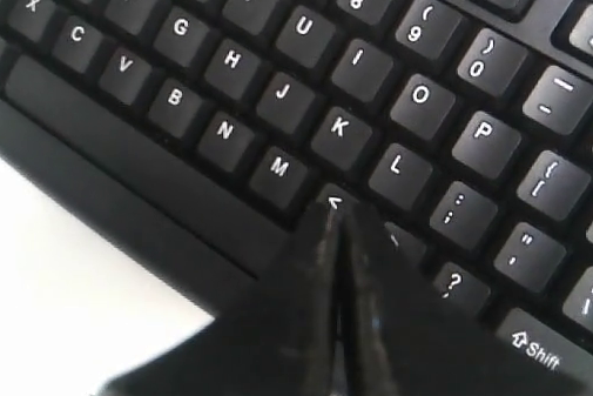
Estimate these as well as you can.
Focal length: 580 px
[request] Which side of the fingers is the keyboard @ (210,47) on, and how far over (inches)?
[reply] left 1.5 in
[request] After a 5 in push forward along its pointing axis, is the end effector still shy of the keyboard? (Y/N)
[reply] N
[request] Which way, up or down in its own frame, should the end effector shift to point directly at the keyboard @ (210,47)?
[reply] up
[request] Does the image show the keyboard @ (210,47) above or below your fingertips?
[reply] above
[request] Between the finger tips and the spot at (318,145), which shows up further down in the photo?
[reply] the finger tips
